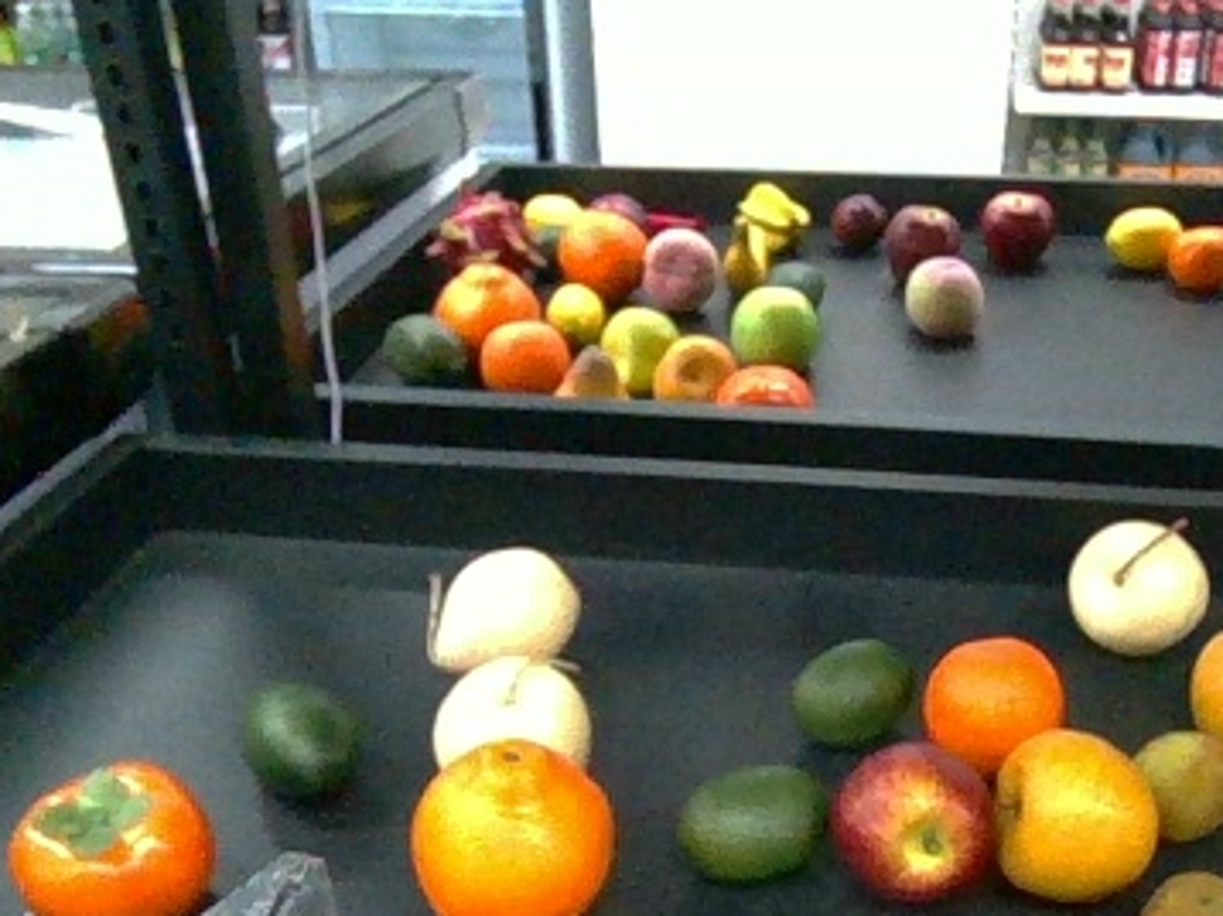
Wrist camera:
If the cream pear at (1139, 582) had been mistakenly moved to exactly where the red apple at (913, 818) is, which way would it need to go back in the image, right or left? Return JSON. -> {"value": "right"}
Horizontally speaking, is the cream pear at (1139, 582) between the red apple at (913, 818) and the right edge of the image? Return JSON. -> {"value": "yes"}
